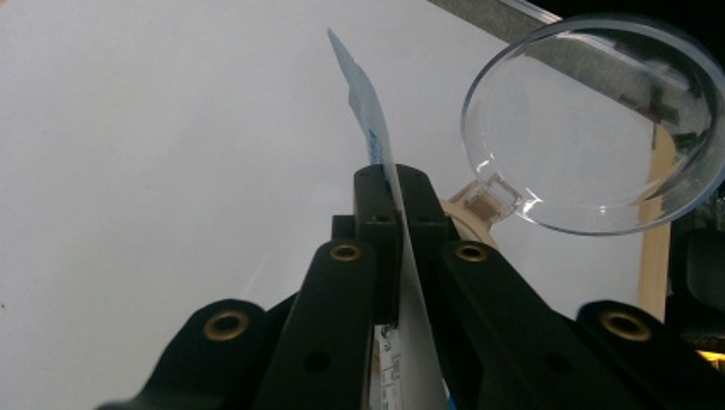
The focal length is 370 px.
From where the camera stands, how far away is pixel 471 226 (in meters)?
0.164

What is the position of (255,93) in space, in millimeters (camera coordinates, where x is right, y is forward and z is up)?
(-77, 270, 81)

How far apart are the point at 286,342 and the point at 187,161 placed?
0.219 meters

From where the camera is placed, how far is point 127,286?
0.210 metres

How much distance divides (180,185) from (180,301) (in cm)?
7.3

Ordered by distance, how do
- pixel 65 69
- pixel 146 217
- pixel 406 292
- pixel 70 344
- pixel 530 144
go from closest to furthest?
pixel 406 292 < pixel 70 344 < pixel 146 217 < pixel 65 69 < pixel 530 144

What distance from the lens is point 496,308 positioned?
62mm

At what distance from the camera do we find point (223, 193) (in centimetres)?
24.0

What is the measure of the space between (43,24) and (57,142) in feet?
0.303

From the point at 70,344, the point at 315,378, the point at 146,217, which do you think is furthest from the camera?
the point at 146,217

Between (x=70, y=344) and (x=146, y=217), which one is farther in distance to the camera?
(x=146, y=217)

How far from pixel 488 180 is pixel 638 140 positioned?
0.915ft

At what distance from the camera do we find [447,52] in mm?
324

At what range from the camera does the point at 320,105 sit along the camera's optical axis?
0.912ft

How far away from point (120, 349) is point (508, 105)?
1.085 feet

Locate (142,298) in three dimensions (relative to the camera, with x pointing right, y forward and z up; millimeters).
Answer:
(-124, 210, -54)

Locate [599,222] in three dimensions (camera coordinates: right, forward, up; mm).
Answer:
(90, 139, -7)

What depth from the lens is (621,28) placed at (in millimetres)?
100

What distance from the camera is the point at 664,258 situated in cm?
30.6

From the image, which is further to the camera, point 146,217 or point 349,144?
point 349,144

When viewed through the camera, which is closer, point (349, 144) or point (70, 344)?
point (70, 344)

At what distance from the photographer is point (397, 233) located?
0.087 meters

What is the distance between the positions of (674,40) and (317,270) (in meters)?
0.107
